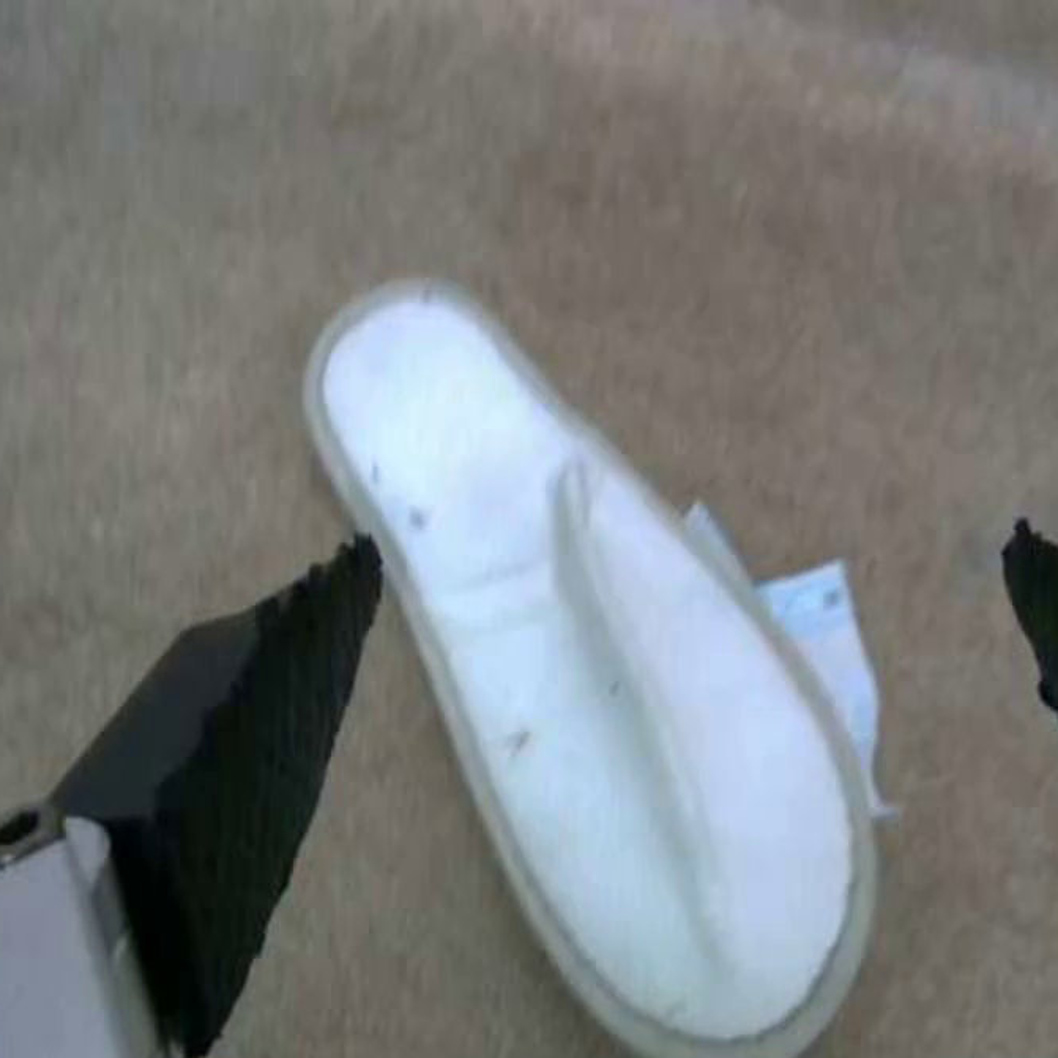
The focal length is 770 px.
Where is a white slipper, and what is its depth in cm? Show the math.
Location: (585, 661)
Edges: (452, 732), (754, 598)
Span in pixels = √((754 - 452)² + (732 - 598)²) = 330 px
Physical span ≈ 11.6 cm
Distance from the camera = focal length · physical span / span in pixels = 770 · 11.6 / 330 = 27.1 cm
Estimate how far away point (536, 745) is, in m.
0.263
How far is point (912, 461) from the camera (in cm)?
34.9
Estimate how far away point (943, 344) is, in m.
0.377
